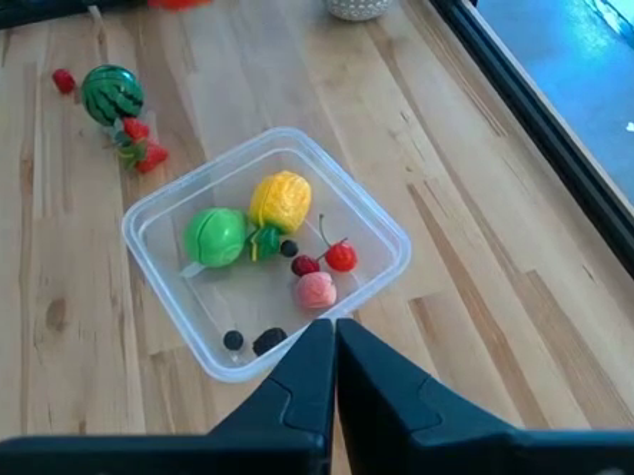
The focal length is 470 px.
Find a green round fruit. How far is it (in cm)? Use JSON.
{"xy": [110, 87], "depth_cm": 45.1}
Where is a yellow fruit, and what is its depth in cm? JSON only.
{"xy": [279, 205], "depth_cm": 39.1}
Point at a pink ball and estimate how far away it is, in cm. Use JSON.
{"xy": [315, 291], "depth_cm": 37.4}
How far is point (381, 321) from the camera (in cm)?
37.9
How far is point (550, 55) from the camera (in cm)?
162.9
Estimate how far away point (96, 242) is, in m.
0.426
